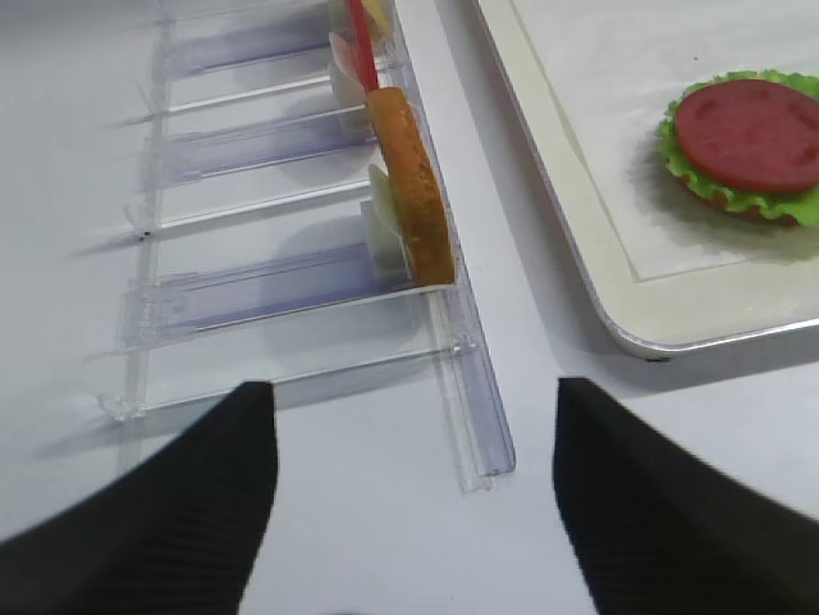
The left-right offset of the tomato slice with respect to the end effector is 0.179 metres to the right.
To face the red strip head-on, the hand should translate 0.023 metres to the left and 0.047 metres up.
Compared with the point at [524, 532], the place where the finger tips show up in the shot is higher.
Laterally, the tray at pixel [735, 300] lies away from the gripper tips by 0.159 metres to the right.
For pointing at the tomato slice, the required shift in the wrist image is up.
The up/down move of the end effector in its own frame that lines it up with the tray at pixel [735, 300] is 0.053 metres down.
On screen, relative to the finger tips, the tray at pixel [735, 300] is higher.
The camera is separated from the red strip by 0.349 metres.
